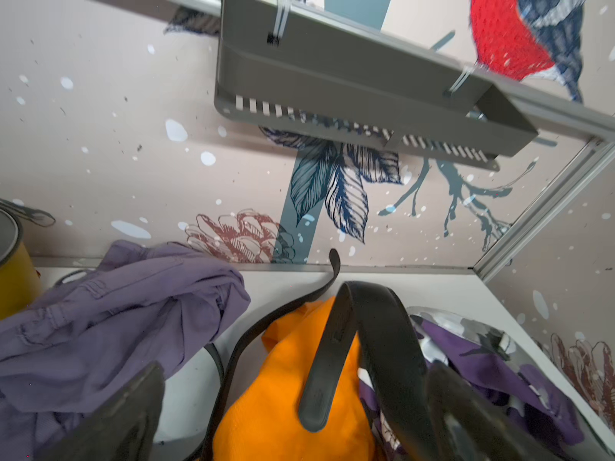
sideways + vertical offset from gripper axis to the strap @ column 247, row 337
The alignment correction needed for the strap @ column 247, row 337 in the gripper's frame is 71 millimetres left and 240 millimetres down.
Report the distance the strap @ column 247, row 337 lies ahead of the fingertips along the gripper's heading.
To be level with the strap @ column 247, row 337, the gripper must still advance 225 millimetres.
